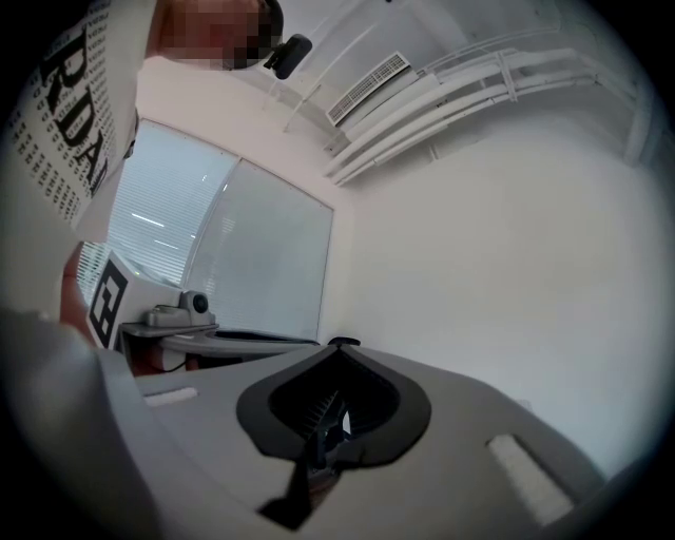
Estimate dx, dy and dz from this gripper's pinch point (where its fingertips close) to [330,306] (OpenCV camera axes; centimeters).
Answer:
(-7.6, 33.3, 140.5)

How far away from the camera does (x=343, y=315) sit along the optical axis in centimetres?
160.4

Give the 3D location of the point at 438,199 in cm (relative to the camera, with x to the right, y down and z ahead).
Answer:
(79.1, -53.4, 109.8)

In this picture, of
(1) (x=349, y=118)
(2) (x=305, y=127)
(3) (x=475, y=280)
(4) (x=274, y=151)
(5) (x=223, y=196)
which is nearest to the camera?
(3) (x=475, y=280)

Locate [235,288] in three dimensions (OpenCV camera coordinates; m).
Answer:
(-0.729, 0.155, 1.003)

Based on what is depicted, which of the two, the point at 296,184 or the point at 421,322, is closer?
the point at 421,322

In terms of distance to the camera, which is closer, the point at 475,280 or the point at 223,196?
the point at 475,280

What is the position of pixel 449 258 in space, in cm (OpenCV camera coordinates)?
(75.2, -5.2, 95.5)

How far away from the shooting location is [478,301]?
0.759m

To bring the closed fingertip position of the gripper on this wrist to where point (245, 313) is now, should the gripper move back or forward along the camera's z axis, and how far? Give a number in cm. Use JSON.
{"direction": "forward", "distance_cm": 91.2}

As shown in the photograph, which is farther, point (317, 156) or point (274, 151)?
point (317, 156)

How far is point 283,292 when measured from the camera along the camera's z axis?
4.038 feet

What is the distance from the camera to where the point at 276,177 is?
1290 mm

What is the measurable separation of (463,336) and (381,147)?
1643 millimetres

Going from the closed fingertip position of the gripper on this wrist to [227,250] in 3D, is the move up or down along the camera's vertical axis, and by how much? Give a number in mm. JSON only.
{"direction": "up", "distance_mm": 167}

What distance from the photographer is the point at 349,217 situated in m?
1.839

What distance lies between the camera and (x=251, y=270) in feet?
3.578

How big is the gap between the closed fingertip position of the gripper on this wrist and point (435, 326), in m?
1.091

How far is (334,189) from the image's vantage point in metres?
1.751

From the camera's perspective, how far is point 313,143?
1.626 m

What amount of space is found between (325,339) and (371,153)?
5.996 feet

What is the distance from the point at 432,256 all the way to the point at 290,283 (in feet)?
3.687

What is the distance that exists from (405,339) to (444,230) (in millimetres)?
842

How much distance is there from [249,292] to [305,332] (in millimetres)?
580

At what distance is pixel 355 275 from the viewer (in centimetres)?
161.7

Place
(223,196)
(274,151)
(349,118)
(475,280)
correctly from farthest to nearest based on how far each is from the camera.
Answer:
(274,151) > (349,118) > (223,196) > (475,280)

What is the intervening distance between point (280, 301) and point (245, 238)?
54.9 cm
